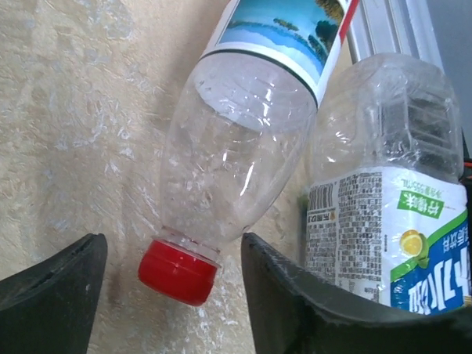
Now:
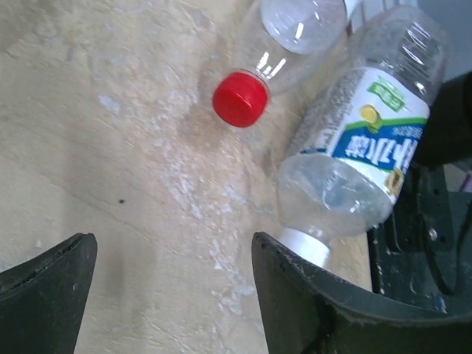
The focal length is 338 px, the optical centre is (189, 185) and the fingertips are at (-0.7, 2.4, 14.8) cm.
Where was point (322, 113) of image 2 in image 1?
[341, 242]
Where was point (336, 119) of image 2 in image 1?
[373, 261]
